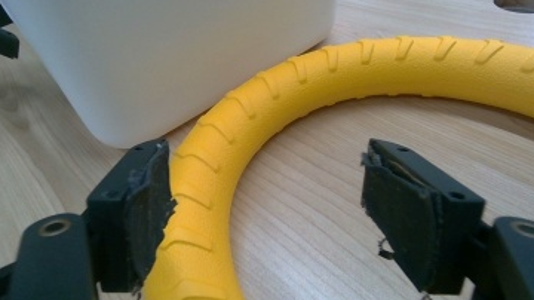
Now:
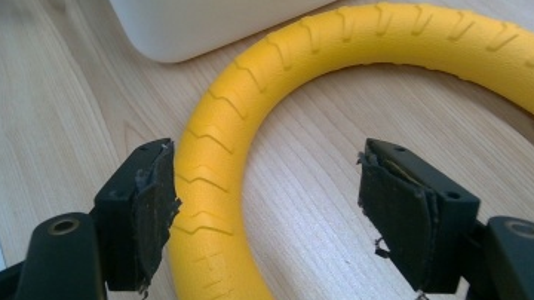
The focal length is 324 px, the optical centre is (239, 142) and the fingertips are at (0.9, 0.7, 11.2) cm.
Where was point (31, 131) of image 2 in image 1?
out of view
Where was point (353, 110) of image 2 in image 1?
[333, 148]
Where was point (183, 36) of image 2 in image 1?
[143, 114]
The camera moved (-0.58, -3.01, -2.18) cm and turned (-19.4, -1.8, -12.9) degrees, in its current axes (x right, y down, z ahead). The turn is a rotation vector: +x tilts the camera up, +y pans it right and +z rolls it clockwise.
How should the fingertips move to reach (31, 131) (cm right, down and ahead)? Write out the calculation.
Same point in image 1: out of view, so can't triangulate
Depth by eye ≈ 23.1 cm
Right of the camera ≈ -15.0 cm
Down from the camera ≈ -0.8 cm
Offset = (right, down, depth) - fingertips = (-15.0, -0.8, 23.1) - (0.9, 0.7, 11.2) = (-15.9, -1.5, 11.9) cm
Is that point where the fingertips would close? no
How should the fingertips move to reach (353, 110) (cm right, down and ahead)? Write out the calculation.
Same point in image 1: (333, 148)
Lens distortion: small
Corrected for the turn = (333, 148) rotated by (19.4, 1.8, 12.9) degrees = (357, 59)
Parallax in y = 59 - 110 = -51 px
Pixels from centre = 59 - 142 = -83 px
Depth = (focal length × move down - pixels from centre × move ahead) / parallax = (324 × (-3.01) - (-83) × (-2.18)) / (-51) = (-975.24 - 180.94) / (-51) = -1156.18 / (-51) = 22.7 cm
Right of the camera = (x - centre x) × depth / focal length = (353 - 239) × 22.7 / 324 = 8.0 cm
Down from the camera = (y - centre y) × depth / focal length = (110 - 142) × 22.7 / 324 = -2.2 cm
Offset = (right, down, depth) - fingertips = (8.0, -2.2, 22.7) - (0.9, 0.7, 11.2) = (7.1, -2.9, 11.5) cm
Is that point where the fingertips would close? no
